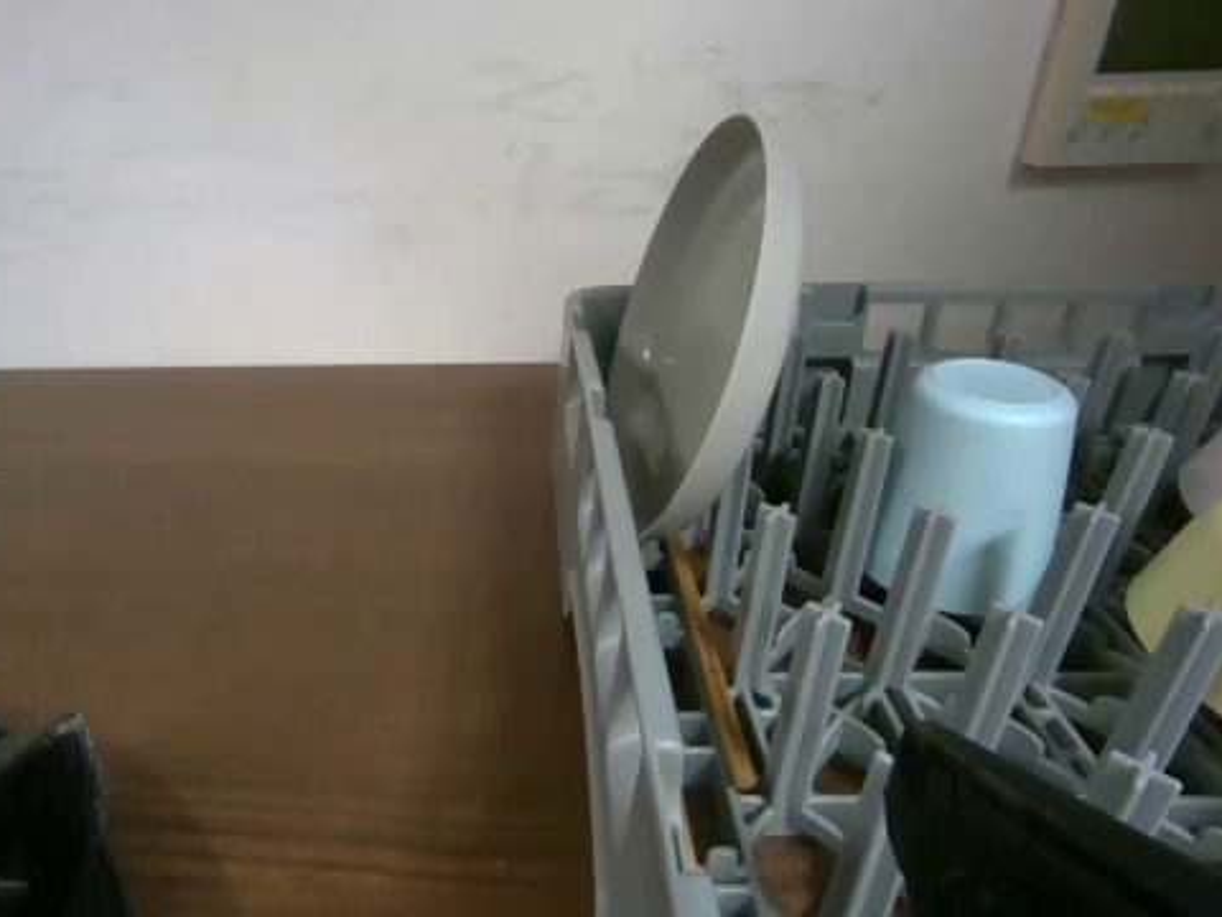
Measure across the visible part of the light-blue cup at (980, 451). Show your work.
Physical size: about 10.2 cm
Endpoints: (950, 612), (997, 362)
Size in pixels = sqrt((997 - 950)^2 + (612 - 362)^2) = 254 px
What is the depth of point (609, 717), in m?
0.216
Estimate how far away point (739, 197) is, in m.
0.360
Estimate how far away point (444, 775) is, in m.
0.301
